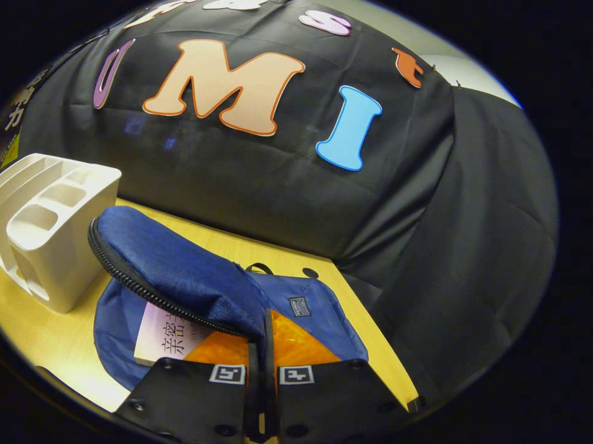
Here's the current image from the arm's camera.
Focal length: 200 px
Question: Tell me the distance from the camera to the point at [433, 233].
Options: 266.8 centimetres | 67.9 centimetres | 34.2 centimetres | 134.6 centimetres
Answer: 67.9 centimetres

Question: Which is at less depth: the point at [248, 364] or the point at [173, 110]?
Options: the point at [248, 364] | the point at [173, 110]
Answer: the point at [248, 364]

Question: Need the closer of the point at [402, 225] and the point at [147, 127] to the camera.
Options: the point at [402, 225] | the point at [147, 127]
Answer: the point at [147, 127]

